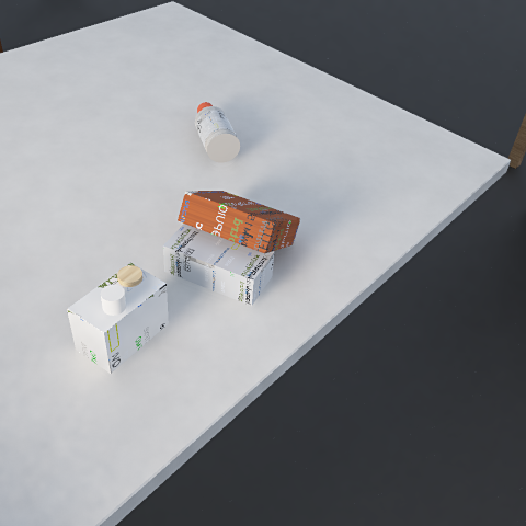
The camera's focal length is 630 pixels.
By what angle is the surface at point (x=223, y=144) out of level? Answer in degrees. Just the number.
90
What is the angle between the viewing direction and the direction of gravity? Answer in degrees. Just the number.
47
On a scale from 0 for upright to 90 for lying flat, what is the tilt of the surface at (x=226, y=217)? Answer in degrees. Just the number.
32
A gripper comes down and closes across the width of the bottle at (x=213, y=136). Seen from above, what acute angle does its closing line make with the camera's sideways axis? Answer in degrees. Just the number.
21
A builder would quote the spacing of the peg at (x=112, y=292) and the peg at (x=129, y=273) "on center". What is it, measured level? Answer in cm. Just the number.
5
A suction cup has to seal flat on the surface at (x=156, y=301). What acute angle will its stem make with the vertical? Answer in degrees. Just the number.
90
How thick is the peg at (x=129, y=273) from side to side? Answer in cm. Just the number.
3
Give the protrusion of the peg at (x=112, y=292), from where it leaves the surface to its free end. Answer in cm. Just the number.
2
